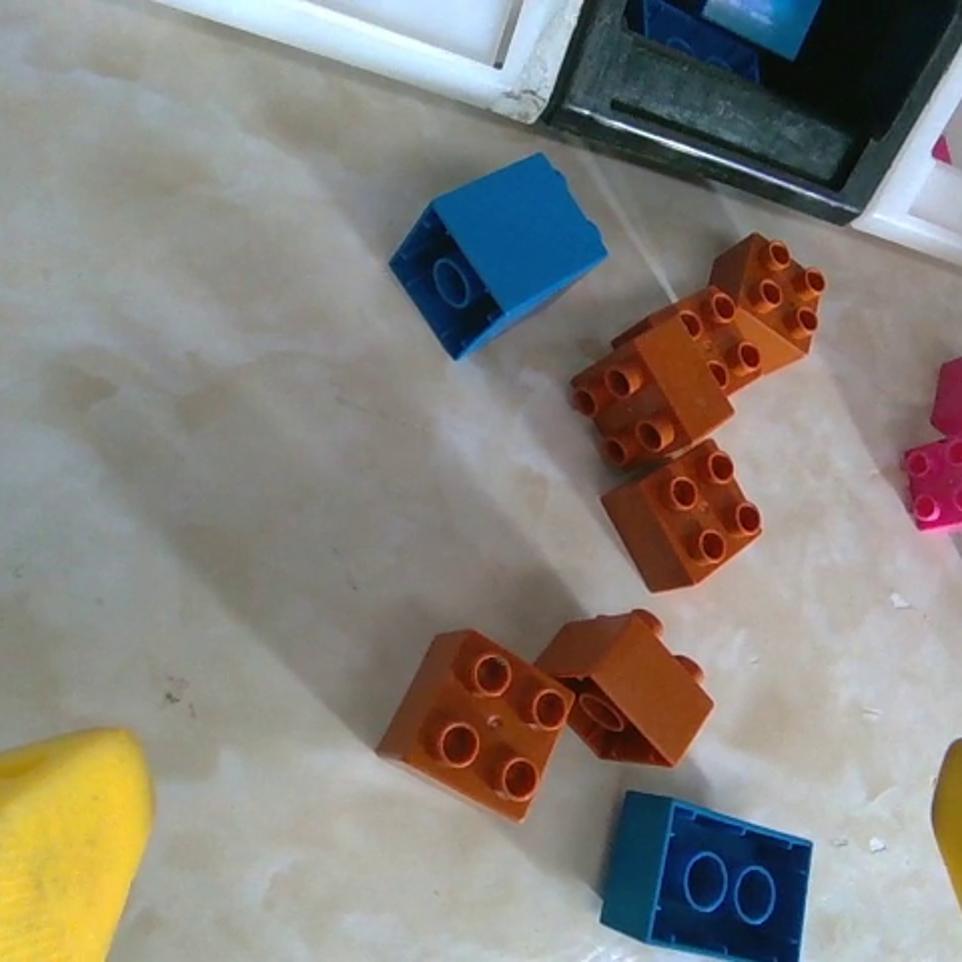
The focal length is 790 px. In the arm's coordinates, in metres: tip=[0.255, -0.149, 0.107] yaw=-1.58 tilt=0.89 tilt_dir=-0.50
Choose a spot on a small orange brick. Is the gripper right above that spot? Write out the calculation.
Small orange brick: pixel (684, 520)
Spot straight below the gripper: (320, 753)
Gap right in the picture ≈ 0.086 m
Gap up in the picture ≈ 0.060 m
Picture right, in the arm's axes = (cos(yaw), sin(yaw)) = (cos(-1.58), sin(-1.58)) = (-0.009, -1.000)
Picture up, in the arm's axes = (-sin(yaw), cos(yaw)) = (1.000, -0.009)
Move = gap right × picture right + gap up × picture up = 0.086 × (-0.009, -1.000) + 0.060 × (1.000, -0.009) = (0.059, -0.087) m
New position = tip + move = (0.255, -0.149) + (0.059, -0.087) = (0.314, -0.236) m
Length of the move = √(0.059² + (-0.087)²) = 0.105 m
Lined up (within 0.02 m)? 0.105 ≥ 0.02, so no
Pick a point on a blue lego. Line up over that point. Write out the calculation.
Blue lego: pixel (502, 241)
Spot straight below the gripper: (320, 753)
Gap right in the picture ≈ 0.023 m
Gap up in the picture ≈ 0.116 m
Picture right, in the arm's axes = (cos(yaw), sin(yaw)) = (cos(-1.58), sin(-1.58)) = (-0.009, -1.000)
Picture up, in the arm's axes = (-sin(yaw), cos(yaw)) = (1.000, -0.009)
Move = gap right × picture right + gap up × picture up = 0.023 × (-0.009, -1.000) + 0.116 × (1.000, -0.009) = (0.116, -0.024) m
New position = tip + move = (0.255, -0.149) + (0.116, -0.024) = (0.371, -0.173) m
Length of the move = √(0.116² + (-0.024)²) = 0.118 m
Lined up already (within 0.02 m)? 0.118 ≥ 0.02, so no
